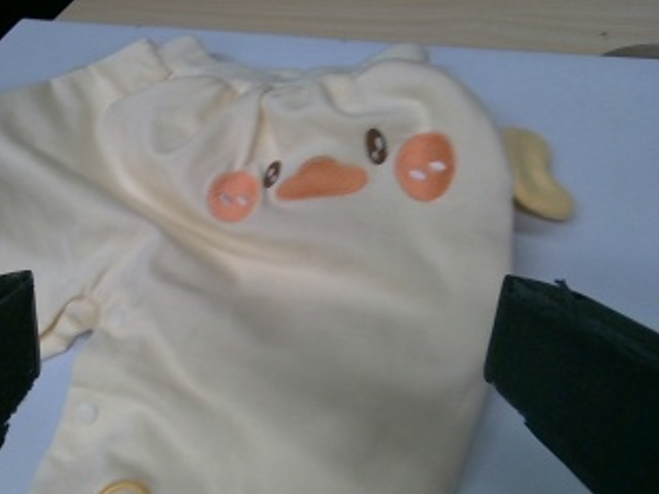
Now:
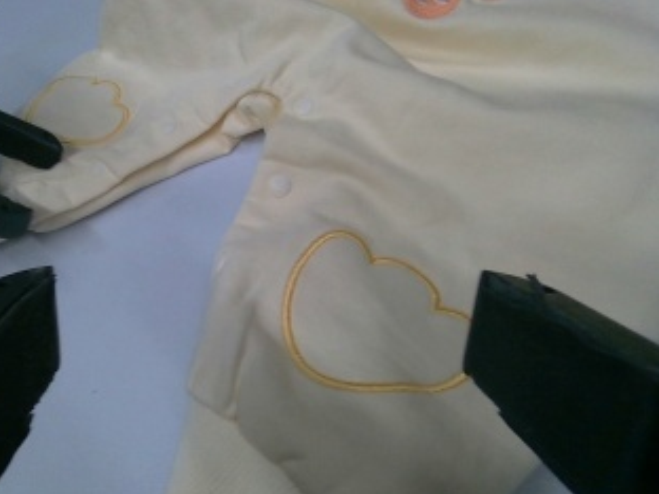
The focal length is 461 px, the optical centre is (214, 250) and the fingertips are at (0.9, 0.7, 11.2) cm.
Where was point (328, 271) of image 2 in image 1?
out of view
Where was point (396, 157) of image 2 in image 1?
[190, 382]
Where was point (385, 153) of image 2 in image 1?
[181, 376]
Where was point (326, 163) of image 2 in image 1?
[126, 391]
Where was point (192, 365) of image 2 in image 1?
out of view
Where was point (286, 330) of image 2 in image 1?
out of view
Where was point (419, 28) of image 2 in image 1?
[222, 229]
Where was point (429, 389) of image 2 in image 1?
out of view
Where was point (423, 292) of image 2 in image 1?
out of view
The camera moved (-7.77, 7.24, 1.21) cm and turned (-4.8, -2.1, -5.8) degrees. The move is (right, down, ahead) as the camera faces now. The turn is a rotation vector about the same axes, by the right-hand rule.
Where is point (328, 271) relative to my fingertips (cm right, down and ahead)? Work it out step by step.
Same point in image 1: out of view, so can't triangulate
Depth ≈ 15.2 cm
Right of the camera = (x - centre x) × depth / focal length = (328 - 214) × 15.2 / 461 = 3.8 cm
Down from the camera = (y - centre y) × depth / focal length = (271 - 250) × 15.2 / 461 = 0.7 cm
Offset = (right, down, depth) - fingertips = (3.8, 0.7, 15.2) - (0.9, 0.7, 11.2) = (2.9, 0.0, 4.0) cm
Between the fingers? no
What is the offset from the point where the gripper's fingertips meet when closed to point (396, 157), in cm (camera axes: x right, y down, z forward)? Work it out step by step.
Same point in image 1: (190, 382)
Lens distortion: small
With the camera's turn undone = (190, 382) rotated by (4.8, 2.1, 5.8) degrees = (196, 339)
Shift in x = 196 - 396 = -200 px
Pixels from centre = 196 - 214 = -18 px
Depth = (focal length × move right - pixels from centre × move ahead) / shift = (461 × (-7.77) - (-18) × 1.21) / (-200) = (-3581.97 - (-21.78)) / (-200) = -3560.19 / (-200) = 17.8 cm
Right of the camera = (x - centre x) × depth / focal length = (396 - 214) × 17.8 / 461 = 7.0 cm
Down from the camera = (y - centre y) × depth / focal length = (157 - 250) × 17.8 / 461 = -3.6 cm
Offset = (right, down, depth) - fingertips = (7.0, -3.6, 17.8) - (0.9, 0.7, 11.2) = (6.1, -4.3, 6.6) cm
Between the fingers? no
